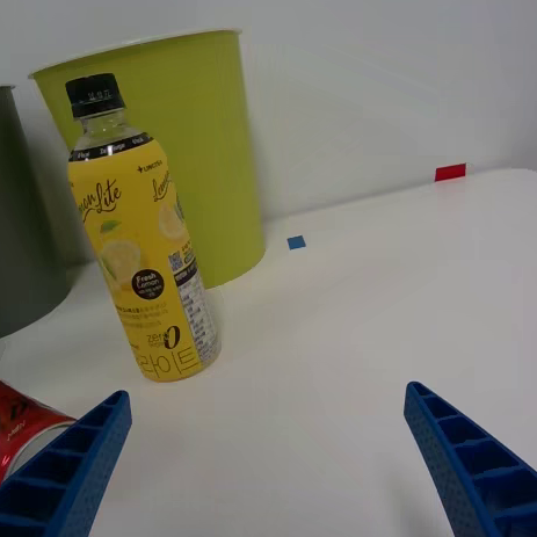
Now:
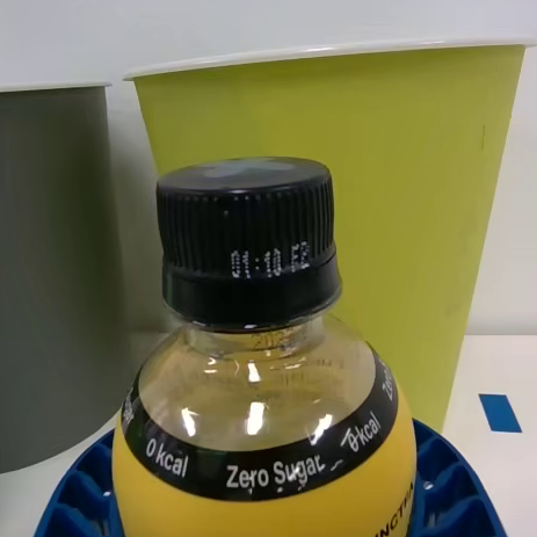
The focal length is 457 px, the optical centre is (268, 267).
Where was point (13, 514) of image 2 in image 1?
[11, 352]
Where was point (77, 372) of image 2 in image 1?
[31, 272]
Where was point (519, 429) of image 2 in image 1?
[304, 245]
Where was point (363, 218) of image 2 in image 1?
[165, 123]
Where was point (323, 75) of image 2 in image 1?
[126, 57]
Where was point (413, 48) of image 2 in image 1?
[162, 39]
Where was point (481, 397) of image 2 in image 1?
[288, 239]
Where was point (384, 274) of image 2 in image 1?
[186, 151]
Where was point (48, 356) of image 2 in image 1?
[10, 260]
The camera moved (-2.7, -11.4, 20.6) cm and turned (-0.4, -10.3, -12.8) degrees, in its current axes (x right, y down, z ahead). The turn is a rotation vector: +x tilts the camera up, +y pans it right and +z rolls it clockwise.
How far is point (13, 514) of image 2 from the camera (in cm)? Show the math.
Same point in image 1: (11, 352)
Lens distortion: small
Without the rotation = (11, 352) rotated by (0.4, 10.3, 12.8) degrees = (99, 296)
Shift in y = 296 - 514 = -218 px
Pixels from centre = 296 - 267 = 29 px
Depth = (focal length * move down - pixels from centre * move ahead) / shift = (457 * (-11.4) - 29 * 20.6) / (-218) = (-5209.8 - 597.4) / (-218) = -5807.2 / (-218) = 26.6 cm
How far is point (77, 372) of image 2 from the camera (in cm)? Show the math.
Same point in image 1: (31, 272)
Lens distortion: small
Without the rotation = (31, 272) rotated by (0.4, 10.3, 12.8) degrees = (131, 228)
Shift in y = 228 - 372 = -144 px
Pixels from centre = 228 - 267 = -39 px
Depth = (focal length * move down - pixels from centre * move ahead) / shift = (457 * (-11.4) - (-39) * 20.6) / (-144) = (-5209.8 - (-803.4)) / (-144) = -4406.4 / (-144) = 30.6 cm
